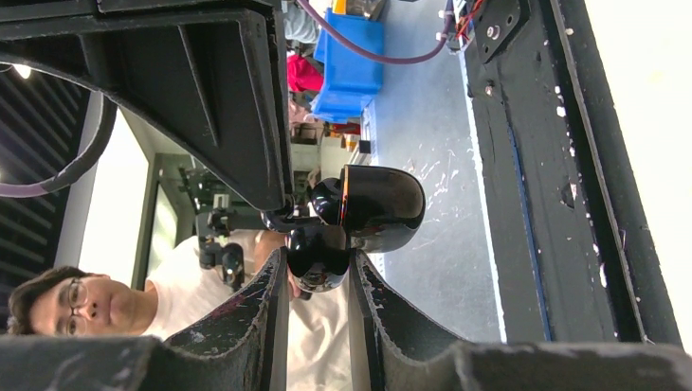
How far into the scene is the point at (364,74), counting from the camera in cm? Tell me briefly.

The point at (364,74) sits about 78 centimetres away.

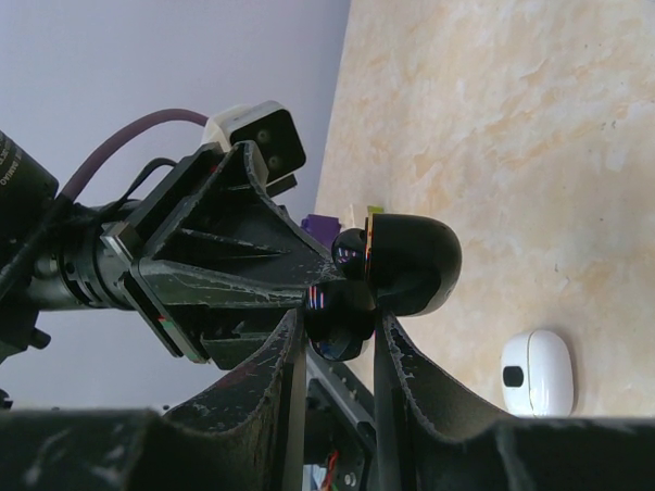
How far into the scene is the point at (524,102), counting from the camera in cm? Tell me briefly.

The point at (524,102) sits about 33 centimetres away.

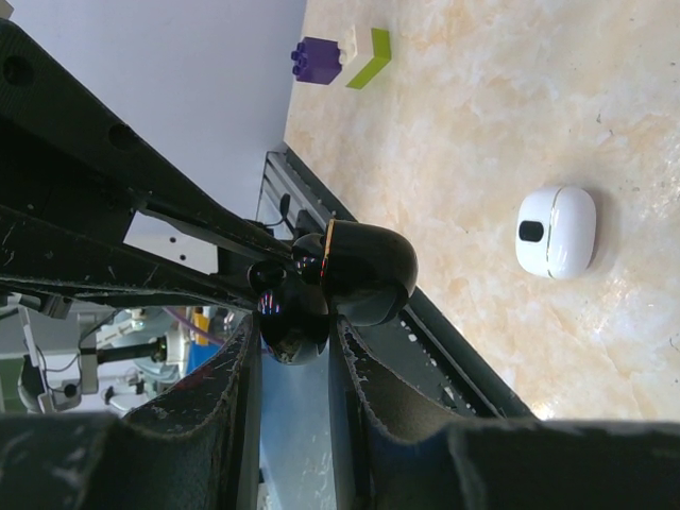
How far into the scene is the point at (439,336), counting from the camera in cm? Tell me briefly.

The point at (439,336) sits about 40 centimetres away.

